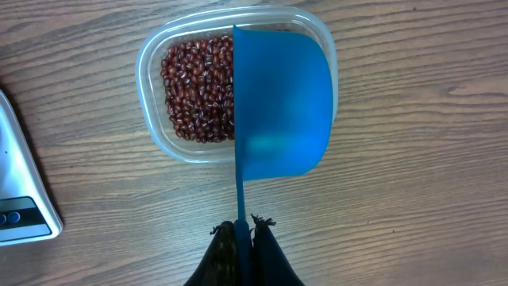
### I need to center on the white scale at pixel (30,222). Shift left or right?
Pretty sure it's left.

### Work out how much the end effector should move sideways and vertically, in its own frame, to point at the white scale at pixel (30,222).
The gripper should go 247 millimeters to the left and 128 millimeters down.

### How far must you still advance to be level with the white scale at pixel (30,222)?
Around 147 millimeters to go.

